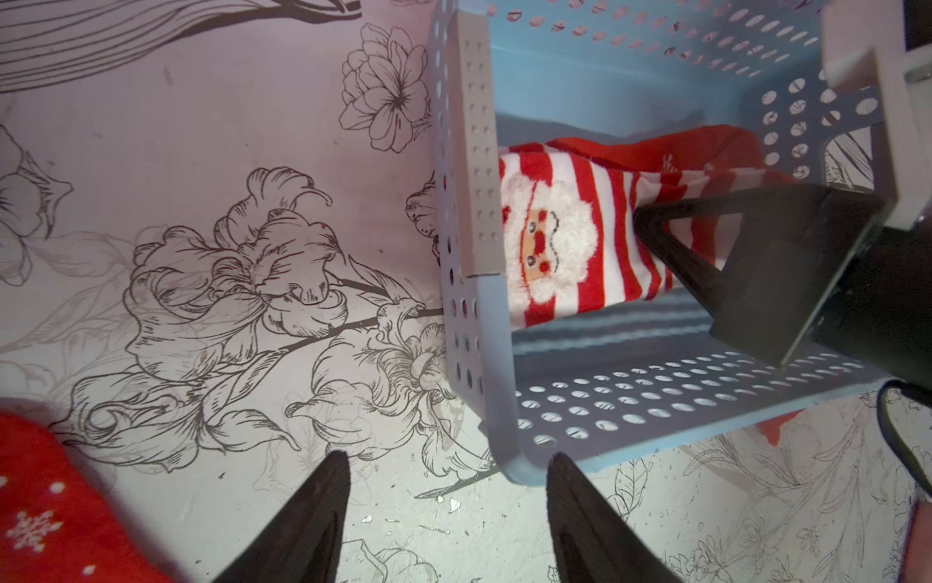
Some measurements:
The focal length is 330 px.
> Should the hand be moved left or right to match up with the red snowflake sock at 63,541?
Left.
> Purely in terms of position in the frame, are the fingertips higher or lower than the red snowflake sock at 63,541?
Higher.
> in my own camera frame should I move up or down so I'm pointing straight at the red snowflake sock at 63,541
Down.
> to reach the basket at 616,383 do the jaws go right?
Yes.
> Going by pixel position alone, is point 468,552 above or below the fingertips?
Below.
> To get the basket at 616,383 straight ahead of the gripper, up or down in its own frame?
Down.
